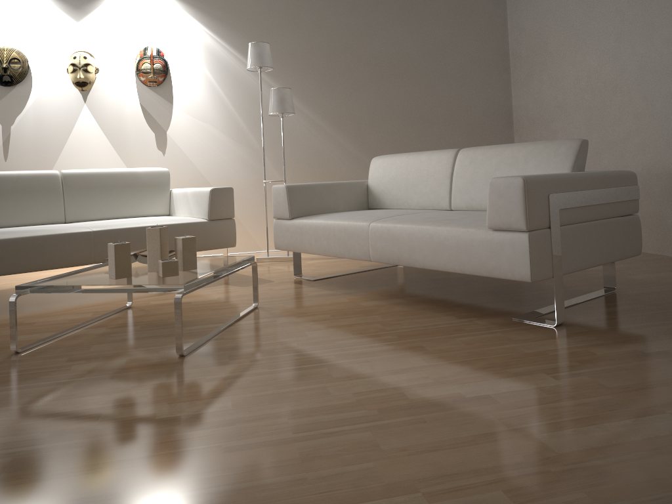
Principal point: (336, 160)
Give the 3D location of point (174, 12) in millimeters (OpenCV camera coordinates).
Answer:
(-1350, -1234, 4816)

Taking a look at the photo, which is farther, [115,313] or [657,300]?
[115,313]

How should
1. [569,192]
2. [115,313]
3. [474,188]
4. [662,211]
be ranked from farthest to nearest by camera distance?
[662,211] > [474,188] > [115,313] > [569,192]

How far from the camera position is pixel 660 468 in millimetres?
1135

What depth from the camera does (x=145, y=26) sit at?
187 inches

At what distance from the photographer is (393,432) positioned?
53.1 inches

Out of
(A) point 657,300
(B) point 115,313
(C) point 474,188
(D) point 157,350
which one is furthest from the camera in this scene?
(C) point 474,188

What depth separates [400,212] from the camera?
311 centimetres

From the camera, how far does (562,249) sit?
223 cm

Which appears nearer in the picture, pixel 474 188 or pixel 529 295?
pixel 529 295

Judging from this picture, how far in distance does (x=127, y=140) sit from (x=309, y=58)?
1685mm

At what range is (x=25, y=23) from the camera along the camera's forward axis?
455 cm

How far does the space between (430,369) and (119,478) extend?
3.10ft

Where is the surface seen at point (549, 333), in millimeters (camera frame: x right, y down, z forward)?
(779, 633, 2096)

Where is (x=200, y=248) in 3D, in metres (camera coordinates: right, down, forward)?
(-0.84, 0.55, 3.56)

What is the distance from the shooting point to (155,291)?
2.07 meters

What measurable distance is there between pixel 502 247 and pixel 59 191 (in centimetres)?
282

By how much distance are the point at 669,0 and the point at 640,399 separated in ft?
9.85

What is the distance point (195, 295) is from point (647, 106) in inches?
123

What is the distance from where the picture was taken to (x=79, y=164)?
4.60 m

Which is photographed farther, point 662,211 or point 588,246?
point 662,211

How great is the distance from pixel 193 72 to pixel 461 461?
414 cm

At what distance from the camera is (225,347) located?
211 cm
